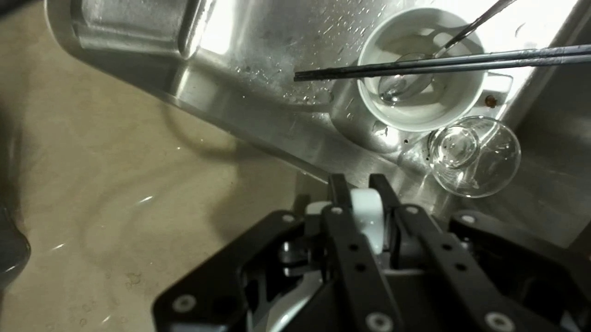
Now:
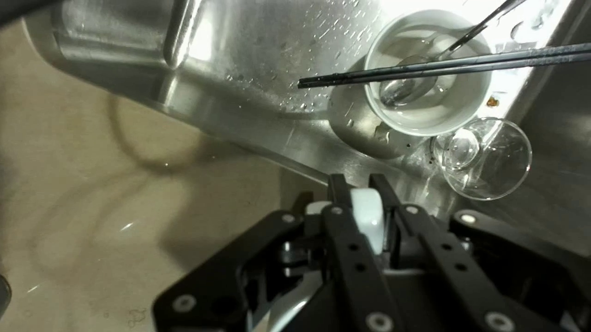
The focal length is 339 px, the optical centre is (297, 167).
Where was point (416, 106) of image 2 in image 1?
[414, 103]
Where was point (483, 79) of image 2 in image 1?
[476, 78]
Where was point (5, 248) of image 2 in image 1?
[26, 211]
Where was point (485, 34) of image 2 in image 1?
[478, 34]
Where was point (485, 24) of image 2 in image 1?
[474, 23]
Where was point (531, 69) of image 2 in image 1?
[533, 69]
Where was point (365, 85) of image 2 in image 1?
[358, 81]
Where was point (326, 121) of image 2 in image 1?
[326, 114]
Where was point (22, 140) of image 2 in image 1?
[42, 118]
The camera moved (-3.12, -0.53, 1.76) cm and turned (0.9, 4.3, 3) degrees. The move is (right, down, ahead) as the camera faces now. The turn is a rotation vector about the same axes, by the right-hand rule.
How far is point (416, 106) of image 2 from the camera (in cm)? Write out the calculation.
Match in image 1: (414, 103)
Lens distortion: small
Corrected for the turn = (414, 103) rotated by (-0.9, -4.3, -3) degrees = (383, 105)
Parallax in x = 383 - 416 = -33 px
Pixels from centre = 383 - 297 = 86 px
Depth = (focal length * move right - pixels from centre * move ahead) / parallax = (339 * (-3.12) - 86 * 1.76) / (-33) = (-1057.68 - 151.36) / (-33) = -1209.04 / (-33) = 36.6 cm
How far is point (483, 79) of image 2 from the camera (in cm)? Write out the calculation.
Match in image 1: (476, 78)
Lens distortion: small
Corrected for the turn = (476, 78) rotated by (-0.9, -4.3, -3) degrees = (440, 78)
Parallax in x = 440 - 483 = -43 px
Pixels from centre = 440 - 297 = 143 px
Depth = (focal length * move right - pixels from centre * move ahead) / parallax = (339 * (-3.12) - 143 * 1.76) / (-43) = (-1057.68 - 251.68) / (-43) = -1309.36 / (-43) = 30.5 cm
